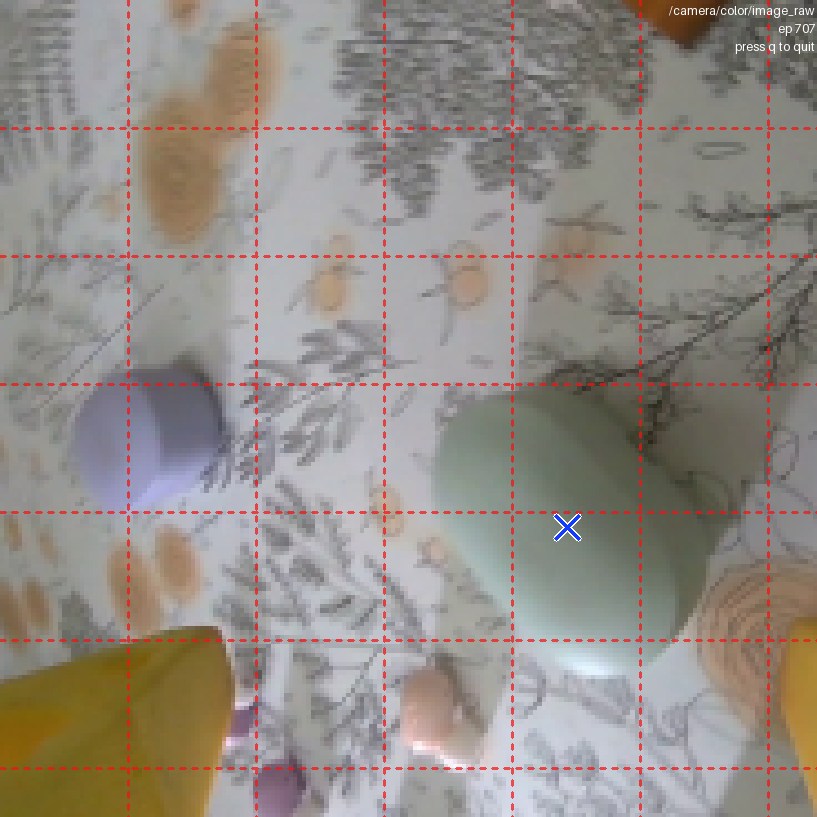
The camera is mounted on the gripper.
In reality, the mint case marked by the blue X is 2.2 inches wide.
